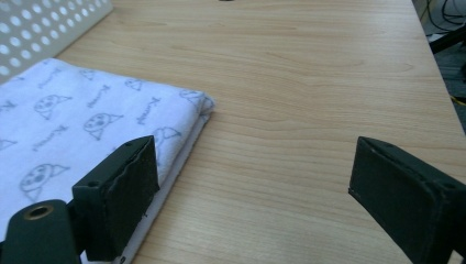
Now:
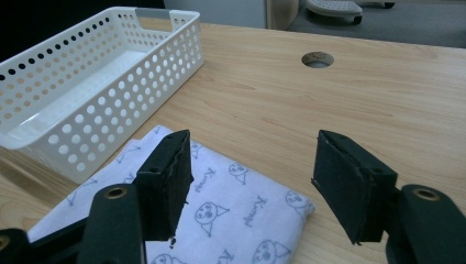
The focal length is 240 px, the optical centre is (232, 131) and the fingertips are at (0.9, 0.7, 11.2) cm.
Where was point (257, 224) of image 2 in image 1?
[150, 120]
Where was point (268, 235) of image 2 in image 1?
[159, 125]
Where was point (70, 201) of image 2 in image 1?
out of view
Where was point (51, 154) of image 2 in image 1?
out of view
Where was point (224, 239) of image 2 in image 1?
[114, 139]
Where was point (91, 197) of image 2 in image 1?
out of view
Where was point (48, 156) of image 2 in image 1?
out of view
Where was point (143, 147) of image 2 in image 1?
[28, 78]
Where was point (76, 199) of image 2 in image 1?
out of view
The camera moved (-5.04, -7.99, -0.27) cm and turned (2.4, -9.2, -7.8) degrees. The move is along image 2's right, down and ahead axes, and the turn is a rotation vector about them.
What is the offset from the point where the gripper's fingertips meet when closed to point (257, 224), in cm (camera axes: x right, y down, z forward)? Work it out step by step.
Match in image 1: (150, 120)
Lens distortion: small
Without the rotation = (150, 120) rotated by (-2.4, 9.2, 7.8) degrees = (193, 122)
Shift in y = 122 − 224 = -102 px
Pixels from centre = 122 − 131 = -9 px
Depth = (focal length × move down − pixels from centre × move ahead) ÷ shift = (240 × (-7.99) − (-9) × (-0.27)) ÷ (-102) = (-1917.6 − 2.43) ÷ (-102) = -1920.03 ÷ (-102) = 18.8 cm
Right of the camera = (x − centre x) × depth ÷ focal length = (257 − 232) × 18.8 ÷ 240 = 2.0 cm
Down from the camera = (y − centre y) × depth ÷ focal length = (224 − 131) × 18.8 ÷ 240 = 7.3 cm
From the fingertips = (right, down, depth) − fingertips = (2.0, 7.3, 18.8) − (0.9, 0.7, 11.2) = (1.1, 6.6, 7.6) cm
Is that point where the fingertips would close? no
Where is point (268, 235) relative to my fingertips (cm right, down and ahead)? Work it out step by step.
Match in image 1: (159, 125)
Lens distortion: small
Without the rotation = (159, 125) rotated by (-2.4, 9.2, 7.8) degrees = (200, 128)
Shift in y = 128 − 235 = -107 px
Pixels from centre = 128 − 131 = -3 px
Depth = (focal length × move down − pixels from centre × move ahead) ÷ shift = (240 × (-7.99) − (-3) × (-0.27)) ÷ (-107) = (-1917.6 − 0.81) ÷ (-107) = -1918.41 ÷ (-107) = 17.9 cm
Right of the camera = (x − centre x) × depth ÷ focal length = (268 − 232) × 17.9 ÷ 240 = 2.7 cm
Down from the camera = (y − centre y) × depth ÷ focal length = (235 − 131) × 17.9 ÷ 240 = 7.8 cm
From the fingertips = (right, down, depth) − fingertips = (2.7, 7.8, 17.9) − (0.9, 0.7, 11.2) = (1.8, 7.1, 6.7) cm
Is that point where the fingertips would close? no
